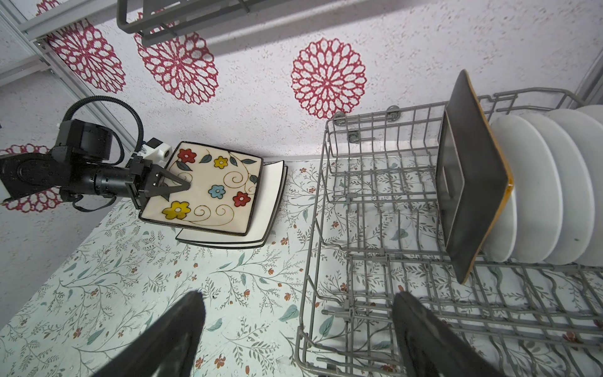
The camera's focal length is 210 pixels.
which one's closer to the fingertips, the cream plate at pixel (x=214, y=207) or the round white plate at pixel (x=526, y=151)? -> the round white plate
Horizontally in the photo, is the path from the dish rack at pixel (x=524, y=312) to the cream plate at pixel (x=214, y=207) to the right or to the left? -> left
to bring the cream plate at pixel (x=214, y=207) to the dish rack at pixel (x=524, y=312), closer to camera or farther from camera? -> closer
